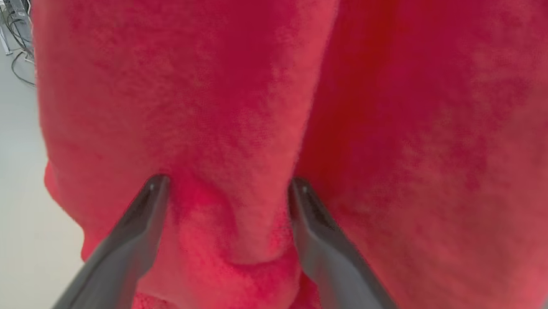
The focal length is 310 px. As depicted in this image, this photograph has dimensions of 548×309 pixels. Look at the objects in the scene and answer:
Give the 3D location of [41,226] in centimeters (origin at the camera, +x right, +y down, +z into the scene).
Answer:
(-57.0, 17.6, 66.1)

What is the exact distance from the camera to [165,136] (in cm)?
9.9

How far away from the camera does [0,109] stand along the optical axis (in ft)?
3.45

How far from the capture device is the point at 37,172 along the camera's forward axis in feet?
2.62

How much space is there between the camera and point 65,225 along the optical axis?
0.67 metres

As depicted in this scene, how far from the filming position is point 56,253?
0.61 metres

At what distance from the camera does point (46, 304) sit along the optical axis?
0.51 m

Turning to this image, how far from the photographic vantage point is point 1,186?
0.75m

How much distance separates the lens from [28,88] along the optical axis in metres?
1.17

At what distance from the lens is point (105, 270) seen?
6.4cm
